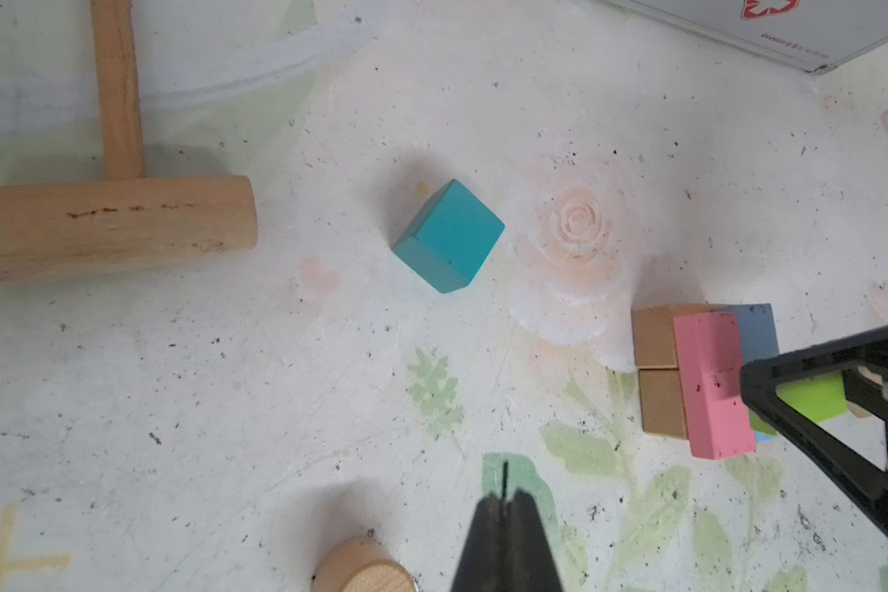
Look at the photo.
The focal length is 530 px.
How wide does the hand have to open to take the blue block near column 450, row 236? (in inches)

1.2 inches

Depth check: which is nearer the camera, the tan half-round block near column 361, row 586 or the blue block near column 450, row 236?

the tan half-round block

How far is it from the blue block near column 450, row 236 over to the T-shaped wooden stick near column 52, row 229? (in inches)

4.9 inches

